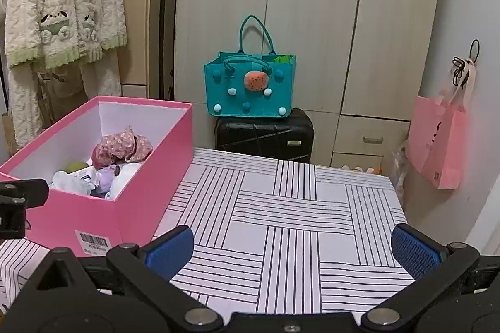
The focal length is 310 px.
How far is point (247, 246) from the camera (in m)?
0.39
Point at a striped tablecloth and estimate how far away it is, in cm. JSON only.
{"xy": [296, 243], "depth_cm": 40.9}
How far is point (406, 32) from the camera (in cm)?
114.5
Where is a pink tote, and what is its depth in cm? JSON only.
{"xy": [436, 139], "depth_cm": 99.3}
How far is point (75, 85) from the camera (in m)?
1.20
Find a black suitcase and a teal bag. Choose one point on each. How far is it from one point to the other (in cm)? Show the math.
Black suitcase: at (265, 133), depth ≈ 107.6 cm
Teal bag: at (249, 84), depth ≈ 98.7 cm
Gap across the image ≈ 16.3 cm
Depth gap = 107.6 - 98.7 = 8.9 cm
Straight-line distance = sqrt(gap across the image^2 + depth gap^2) = sqrt(16.3^2 + 8.9^2) = 18.6 cm
